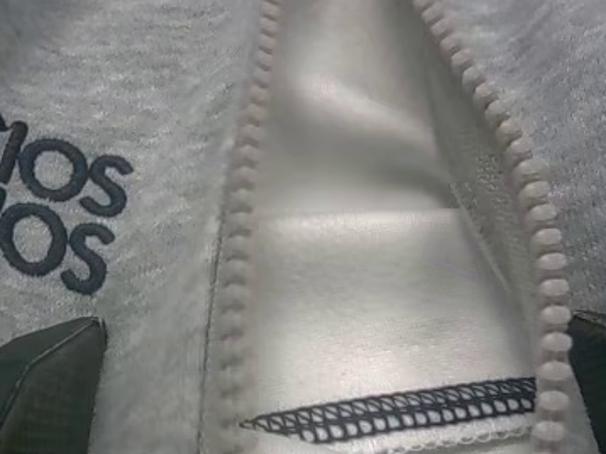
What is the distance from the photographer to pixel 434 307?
10.7cm

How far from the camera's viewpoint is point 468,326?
0.10m

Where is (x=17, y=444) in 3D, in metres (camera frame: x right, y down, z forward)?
(-0.030, 0.023, 0.066)

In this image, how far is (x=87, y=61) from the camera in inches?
5.12

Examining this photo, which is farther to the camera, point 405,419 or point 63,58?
point 63,58

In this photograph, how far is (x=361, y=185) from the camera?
0.384 feet

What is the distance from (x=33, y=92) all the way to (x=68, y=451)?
7.1 centimetres

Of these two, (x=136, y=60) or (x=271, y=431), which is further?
(x=136, y=60)

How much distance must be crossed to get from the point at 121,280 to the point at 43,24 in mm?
58

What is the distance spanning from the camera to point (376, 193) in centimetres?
11.7

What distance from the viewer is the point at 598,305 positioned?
0.347 feet

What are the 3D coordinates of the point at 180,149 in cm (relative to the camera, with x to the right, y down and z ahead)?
(-2.1, -1.3, 11.6)

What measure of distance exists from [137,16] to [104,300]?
0.06 m

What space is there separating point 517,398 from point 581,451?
0.01 metres

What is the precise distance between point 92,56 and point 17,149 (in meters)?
0.03

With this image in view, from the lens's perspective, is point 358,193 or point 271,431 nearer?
point 271,431

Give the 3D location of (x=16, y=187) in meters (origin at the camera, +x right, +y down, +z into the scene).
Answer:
(-0.048, -0.007, 0.109)

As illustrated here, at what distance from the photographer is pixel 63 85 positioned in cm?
12.5

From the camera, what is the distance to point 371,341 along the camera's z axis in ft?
0.34

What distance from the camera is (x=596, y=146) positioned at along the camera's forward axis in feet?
0.36

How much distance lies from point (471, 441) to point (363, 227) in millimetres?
38
